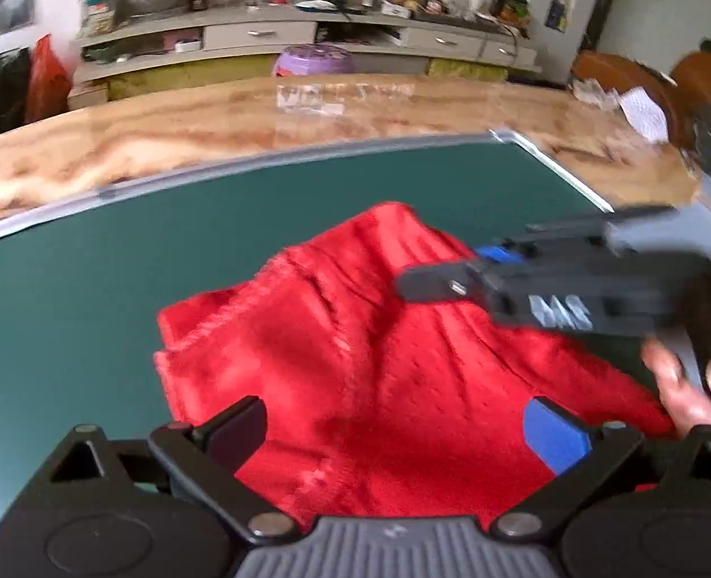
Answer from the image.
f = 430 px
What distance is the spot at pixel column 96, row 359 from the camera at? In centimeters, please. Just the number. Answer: 19.1
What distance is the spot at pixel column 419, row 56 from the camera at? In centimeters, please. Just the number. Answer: 195.8
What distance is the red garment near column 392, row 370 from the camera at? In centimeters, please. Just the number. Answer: 18.9
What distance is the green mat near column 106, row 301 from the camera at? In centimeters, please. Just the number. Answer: 21.9
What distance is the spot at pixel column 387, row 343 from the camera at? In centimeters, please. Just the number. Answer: 19.9
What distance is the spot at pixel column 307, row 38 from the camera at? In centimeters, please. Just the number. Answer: 162.4
